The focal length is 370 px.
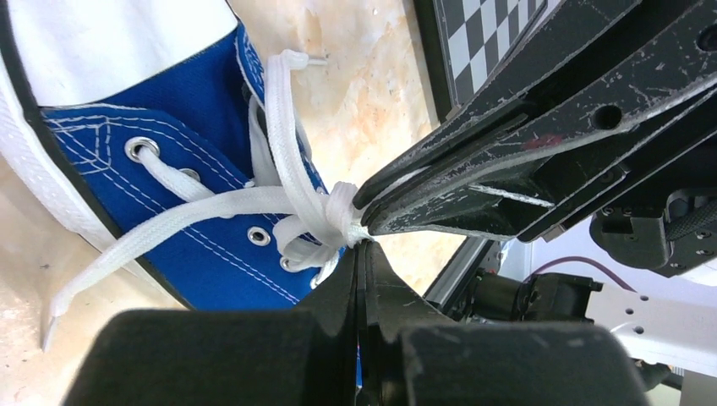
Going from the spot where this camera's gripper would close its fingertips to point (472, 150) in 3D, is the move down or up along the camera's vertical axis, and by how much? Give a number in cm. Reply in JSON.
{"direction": "up", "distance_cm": 3.6}

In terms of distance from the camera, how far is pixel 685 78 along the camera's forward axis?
0.103 metres

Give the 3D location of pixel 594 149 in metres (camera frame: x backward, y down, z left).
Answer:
(-0.132, -0.020, -0.084)

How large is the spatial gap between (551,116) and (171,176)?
0.410 feet

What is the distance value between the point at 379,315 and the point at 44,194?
0.114 m

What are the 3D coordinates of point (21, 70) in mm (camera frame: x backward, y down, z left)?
(-96, -35, 91)

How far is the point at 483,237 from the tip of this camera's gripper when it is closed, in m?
0.050

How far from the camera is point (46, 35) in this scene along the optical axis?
0.310 ft

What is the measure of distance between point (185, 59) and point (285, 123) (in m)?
0.038

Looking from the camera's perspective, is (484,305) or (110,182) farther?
(484,305)

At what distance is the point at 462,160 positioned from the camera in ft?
0.390

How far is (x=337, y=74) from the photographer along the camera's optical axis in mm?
235

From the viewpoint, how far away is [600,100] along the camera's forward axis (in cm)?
11.1

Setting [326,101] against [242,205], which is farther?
[326,101]

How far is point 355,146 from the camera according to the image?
26.2cm

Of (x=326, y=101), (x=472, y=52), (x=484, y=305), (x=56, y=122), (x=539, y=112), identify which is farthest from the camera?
(x=484, y=305)

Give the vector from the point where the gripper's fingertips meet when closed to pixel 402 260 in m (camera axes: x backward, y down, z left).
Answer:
(-0.197, 0.035, -0.036)

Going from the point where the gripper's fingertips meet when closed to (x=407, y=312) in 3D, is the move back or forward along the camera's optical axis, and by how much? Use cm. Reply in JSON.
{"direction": "back", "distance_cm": 7.0}

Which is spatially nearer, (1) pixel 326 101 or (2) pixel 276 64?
(2) pixel 276 64

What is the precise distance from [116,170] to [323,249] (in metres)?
0.075

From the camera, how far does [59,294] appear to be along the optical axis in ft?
0.445

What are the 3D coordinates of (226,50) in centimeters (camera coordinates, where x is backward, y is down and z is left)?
(-12.9, -5.4, 4.9)

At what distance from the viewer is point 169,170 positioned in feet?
0.398

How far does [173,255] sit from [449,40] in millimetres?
264

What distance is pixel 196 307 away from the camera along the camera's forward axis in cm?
15.3

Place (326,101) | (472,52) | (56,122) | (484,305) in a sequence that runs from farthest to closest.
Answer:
(484,305) > (472,52) > (326,101) > (56,122)

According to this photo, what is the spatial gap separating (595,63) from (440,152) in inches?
2.48
